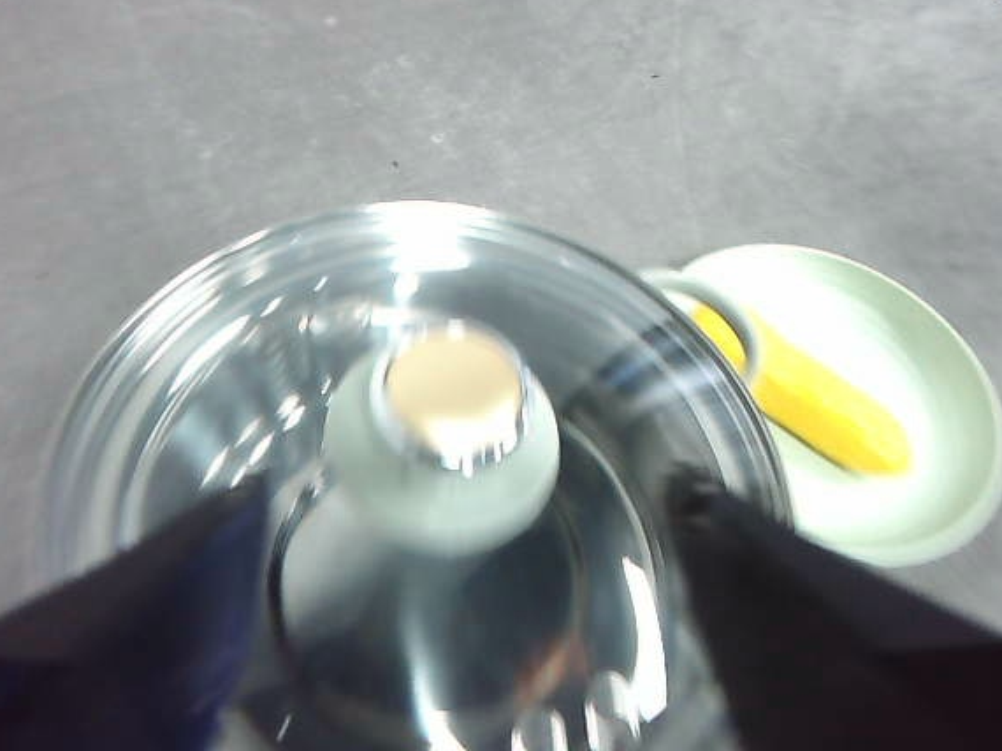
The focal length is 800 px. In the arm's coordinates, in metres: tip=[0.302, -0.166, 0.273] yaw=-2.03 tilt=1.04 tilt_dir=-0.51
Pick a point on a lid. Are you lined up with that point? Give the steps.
Lid: at (466, 407)
Where the gripper would land, going straight down: (436, 697)
Gap right in the image ≈ 0.003 m
Gap up in the image ≈ 0.054 m
Image right, in the arm's axes = (cos(yaw), sin(yaw)) = (cos(-2.03), sin(-2.03)) = (-0.443, -0.896)
Image up, in the arm's axes = (-sin(yaw), cos(yaw)) = (0.896, -0.443)
Move = gap right × image right + gap up × image up = 0.003 × (-0.443, -0.896) + 0.054 × (0.896, -0.443) = (0.047, -0.027) m
New position = tip + move = (0.302, -0.166) + (0.047, -0.027) = (0.349, -0.193) m
Length of the move = √(0.047² + (-0.027)²) = 0.054 m
Lined up (within 0.02 m)? 0.054 ≥ 0.02, so no
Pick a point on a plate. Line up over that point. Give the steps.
Plate: at (849, 315)
Where the gripper would land, going straight down: (436, 697)
Gap right in the image ≈ 0.248 m
Gap up in the image ≈ 0.245 m
Image right, in the arm's axes = (cos(yaw), sin(yaw)) = (cos(-2.03), sin(-2.03)) = (-0.443, -0.896)
Image up, in the arm's axes = (-sin(yaw), cos(yaw)) = (0.896, -0.443)
Move = gap right × image right + gap up × image up = 0.248 × (-0.443, -0.896) + 0.245 × (0.896, -0.443) = (0.110, -0.331) m
New position = tip + move = (0.302, -0.166) + (0.110, -0.331) = (0.412, -0.497) m
Length of the move = √(0.110² + (-0.331)²) = 0.349 m
Lined up to begin with (within 0.02 m)? 0.349 ≥ 0.02, so no
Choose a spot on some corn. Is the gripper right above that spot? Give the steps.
Corn: at (798, 391)
Where the gripper would land, going straight down: (436, 697)
Gap right in the image ≈ 0.186 m
Gap up in the image ≈ 0.170 m
Image right, in the arm's axes = (cos(yaw), sin(yaw)) = (cos(-2.03), sin(-2.03)) = (-0.443, -0.896)
Image up, in the arm's axes = (-sin(yaw), cos(yaw)) = (0.896, -0.443)
Move = gap right × image right + gap up × image up = 0.186 × (-0.443, -0.896) + 0.170 × (0.896, -0.443) = (0.070, -0.242) m
New position = tip + move = (0.302, -0.166) + (0.070, -0.242) = (0.372, -0.408) m
Length of the move = √(0.070² + (-0.242)²) = 0.252 m
Lined up (within 0.02 m)? 0.252 ≥ 0.02, so no
